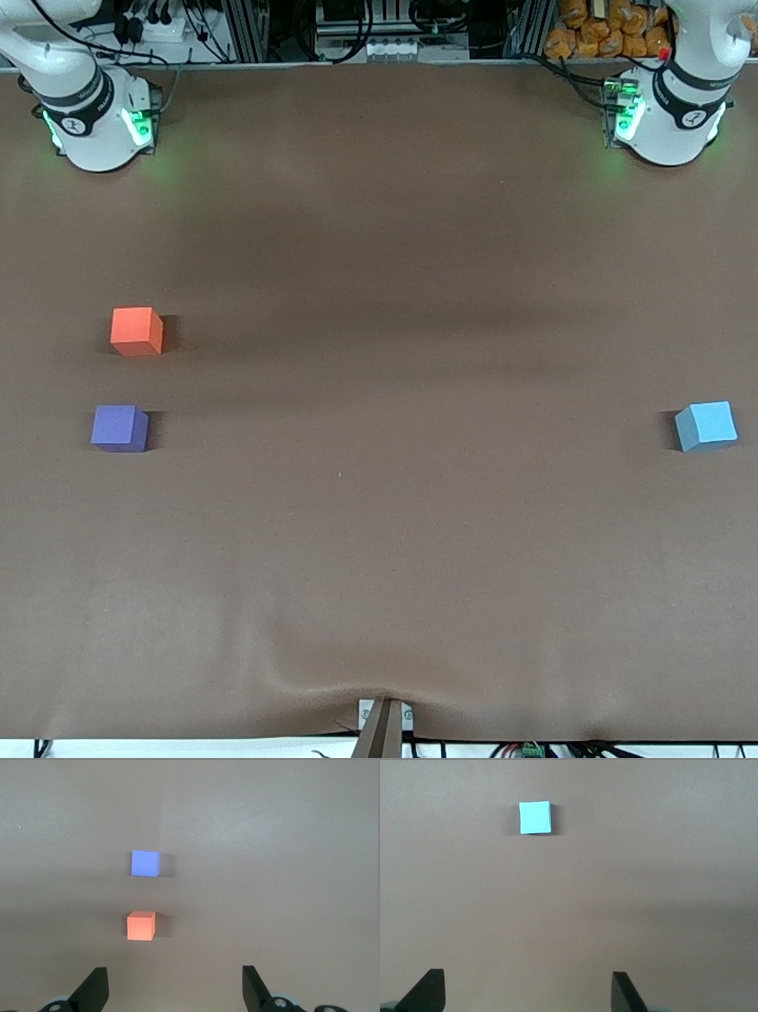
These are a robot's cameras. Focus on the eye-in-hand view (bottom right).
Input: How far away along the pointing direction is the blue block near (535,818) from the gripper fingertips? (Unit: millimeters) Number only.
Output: 413
